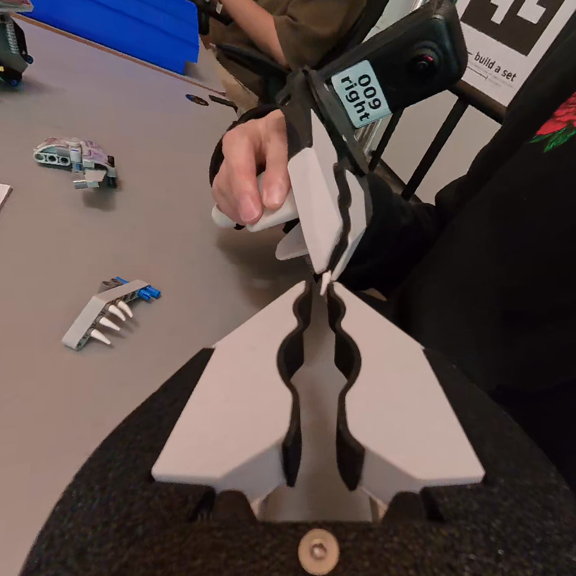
> In this picture, how far from the camera is the small grey sub-assembly @ (77,159)?
[A] 0.30 m [B] 0.07 m [C] 0.14 m
A
> In this picture, how far from the camera is the point at (396,144)?
[A] 7.26 m [B] 3.55 m
B
> In this picture, how far from the camera is the point at (313,203)?
[A] 0.48 m [B] 0.23 m [C] 0.16 m [D] 0.33 m
C
> In this picture, how far from the camera is the point at (321,381)?
[A] 0.38 m [B] 0.23 m
B
